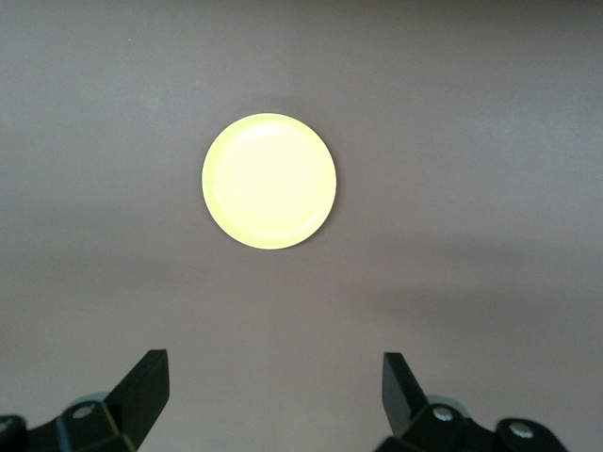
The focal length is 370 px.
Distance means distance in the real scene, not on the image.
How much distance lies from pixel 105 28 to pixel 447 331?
25.54 inches

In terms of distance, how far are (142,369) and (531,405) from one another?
616 millimetres

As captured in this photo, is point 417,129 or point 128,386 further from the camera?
point 417,129

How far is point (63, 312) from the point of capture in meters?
0.576

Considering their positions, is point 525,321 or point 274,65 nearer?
point 274,65

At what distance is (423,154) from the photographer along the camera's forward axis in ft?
1.631

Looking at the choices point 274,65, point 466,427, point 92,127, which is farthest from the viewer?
point 92,127

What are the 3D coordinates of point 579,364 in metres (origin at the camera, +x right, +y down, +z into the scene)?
(0.404, 0.201, 0.529)

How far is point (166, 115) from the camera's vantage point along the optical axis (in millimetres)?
513

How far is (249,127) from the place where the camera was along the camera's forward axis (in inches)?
19.64

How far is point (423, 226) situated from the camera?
0.513 m

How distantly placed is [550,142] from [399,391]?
19.55 inches

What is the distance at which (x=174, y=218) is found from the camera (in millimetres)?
538

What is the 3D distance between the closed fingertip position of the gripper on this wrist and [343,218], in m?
0.369

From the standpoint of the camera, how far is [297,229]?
20.41 inches

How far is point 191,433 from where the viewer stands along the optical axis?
598 millimetres

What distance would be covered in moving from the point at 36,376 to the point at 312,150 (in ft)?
1.919

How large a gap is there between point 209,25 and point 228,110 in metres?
0.114

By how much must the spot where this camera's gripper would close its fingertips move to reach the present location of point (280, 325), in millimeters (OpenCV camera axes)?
(-25, 89, 389)

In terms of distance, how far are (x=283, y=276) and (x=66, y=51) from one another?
1.453ft

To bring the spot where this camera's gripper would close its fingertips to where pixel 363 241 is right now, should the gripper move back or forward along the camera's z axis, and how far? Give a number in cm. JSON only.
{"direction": "forward", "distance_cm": 35.9}

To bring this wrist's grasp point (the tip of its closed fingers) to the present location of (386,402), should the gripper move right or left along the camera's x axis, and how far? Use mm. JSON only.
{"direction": "right", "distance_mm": 43}

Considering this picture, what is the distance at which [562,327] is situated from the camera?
0.522 m

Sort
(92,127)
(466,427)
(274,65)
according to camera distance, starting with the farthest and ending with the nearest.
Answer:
(92,127)
(274,65)
(466,427)

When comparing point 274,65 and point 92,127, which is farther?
point 92,127

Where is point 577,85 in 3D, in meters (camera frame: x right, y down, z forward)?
(0.355, -0.185, 0.469)

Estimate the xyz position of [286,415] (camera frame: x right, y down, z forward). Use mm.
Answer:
(-27, 301, 579)
